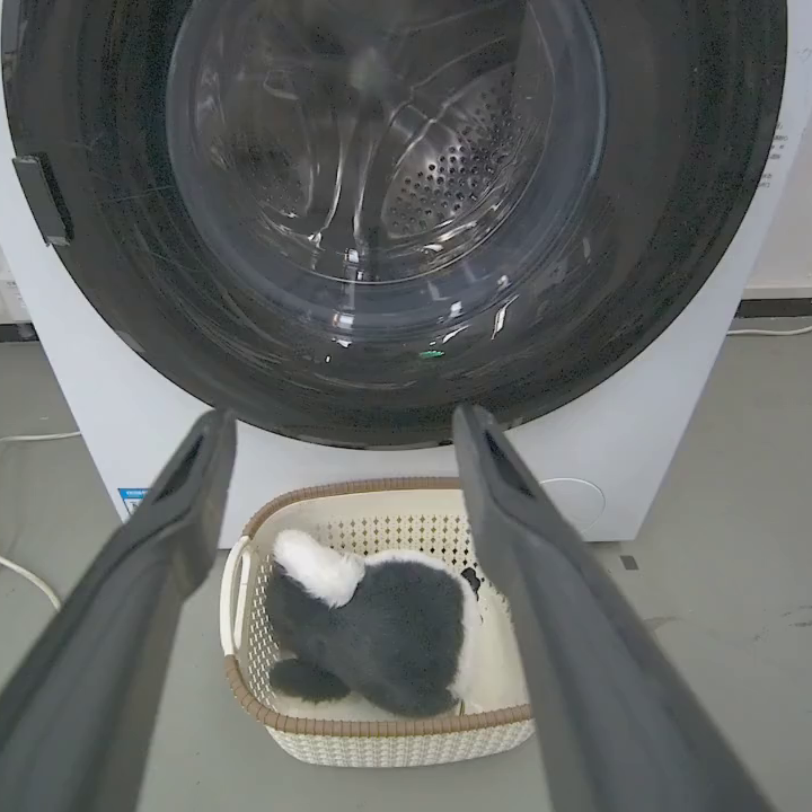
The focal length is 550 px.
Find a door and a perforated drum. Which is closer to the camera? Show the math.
Door: at (659, 227), depth ~ 37.1 cm
Perforated drum: at (449, 169), depth ~ 43.5 cm
Depths: 37.1 < 43.5
Answer: door
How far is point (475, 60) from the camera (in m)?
0.383
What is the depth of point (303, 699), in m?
0.534
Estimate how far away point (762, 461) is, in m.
0.785
